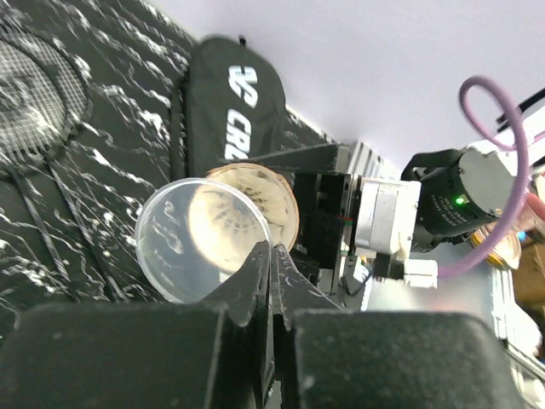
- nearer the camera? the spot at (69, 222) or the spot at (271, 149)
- The spot at (69, 222) is in front.
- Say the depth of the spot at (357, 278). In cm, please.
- It's 65.2 centimeters away.
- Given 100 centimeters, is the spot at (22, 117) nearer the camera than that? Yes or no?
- yes
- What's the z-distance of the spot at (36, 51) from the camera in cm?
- I'd estimate 53.1 centimeters.
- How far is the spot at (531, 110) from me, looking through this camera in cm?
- Somewhere near 40.4 centimeters.
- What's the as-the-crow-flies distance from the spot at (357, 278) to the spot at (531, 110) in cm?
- approx 39.0 centimeters
